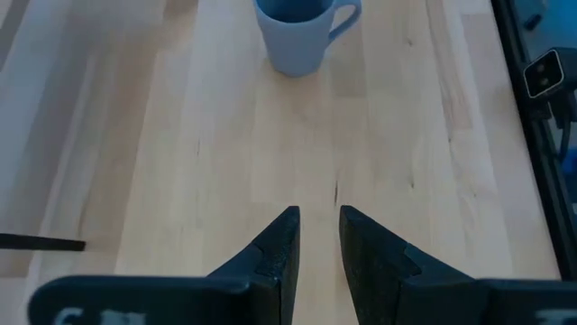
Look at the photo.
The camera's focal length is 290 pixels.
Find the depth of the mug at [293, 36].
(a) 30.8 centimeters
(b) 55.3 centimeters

(a)

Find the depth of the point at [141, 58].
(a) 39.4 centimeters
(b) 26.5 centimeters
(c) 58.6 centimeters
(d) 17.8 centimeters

(a)

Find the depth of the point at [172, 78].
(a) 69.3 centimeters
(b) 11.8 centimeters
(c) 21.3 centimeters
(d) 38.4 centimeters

(d)

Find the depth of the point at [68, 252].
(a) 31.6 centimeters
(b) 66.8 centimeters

(a)

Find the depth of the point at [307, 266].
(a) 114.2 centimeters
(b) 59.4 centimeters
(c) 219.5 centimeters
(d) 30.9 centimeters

(d)

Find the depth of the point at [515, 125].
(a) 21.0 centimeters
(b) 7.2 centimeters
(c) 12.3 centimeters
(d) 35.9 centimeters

(d)

